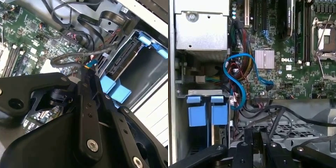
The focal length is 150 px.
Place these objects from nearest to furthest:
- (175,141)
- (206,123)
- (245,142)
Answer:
(245,142) < (175,141) < (206,123)

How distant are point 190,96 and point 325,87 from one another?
0.322 meters

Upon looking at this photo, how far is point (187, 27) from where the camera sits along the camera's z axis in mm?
184

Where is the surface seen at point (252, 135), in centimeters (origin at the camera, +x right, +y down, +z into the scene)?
(0.0, 4.5, 13.4)

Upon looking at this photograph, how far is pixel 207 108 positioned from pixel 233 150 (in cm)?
11.2

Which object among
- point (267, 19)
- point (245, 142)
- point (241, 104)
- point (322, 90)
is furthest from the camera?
point (322, 90)

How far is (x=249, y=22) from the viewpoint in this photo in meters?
0.334

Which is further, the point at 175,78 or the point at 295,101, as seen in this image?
the point at 295,101

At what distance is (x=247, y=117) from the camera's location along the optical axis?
35.7 cm

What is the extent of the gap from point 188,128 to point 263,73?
7.67 inches

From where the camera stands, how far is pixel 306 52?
1.201 ft

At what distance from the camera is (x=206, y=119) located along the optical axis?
20.7 centimetres

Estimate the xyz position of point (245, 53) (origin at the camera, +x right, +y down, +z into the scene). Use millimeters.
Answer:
(-10, -46, 236)

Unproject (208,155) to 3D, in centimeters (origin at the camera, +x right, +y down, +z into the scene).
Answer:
(-2.8, 4.6, 9.6)

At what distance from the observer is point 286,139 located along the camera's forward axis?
0.936 feet

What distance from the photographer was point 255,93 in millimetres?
351

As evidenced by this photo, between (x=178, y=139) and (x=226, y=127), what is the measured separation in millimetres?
66

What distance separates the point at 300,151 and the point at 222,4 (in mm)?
183

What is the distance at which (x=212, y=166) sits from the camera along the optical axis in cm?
9.9

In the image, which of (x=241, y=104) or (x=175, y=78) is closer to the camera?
(x=175, y=78)

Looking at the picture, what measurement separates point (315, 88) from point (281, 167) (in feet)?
1.096

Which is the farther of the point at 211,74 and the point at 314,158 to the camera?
the point at 211,74

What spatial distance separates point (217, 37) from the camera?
0.191m
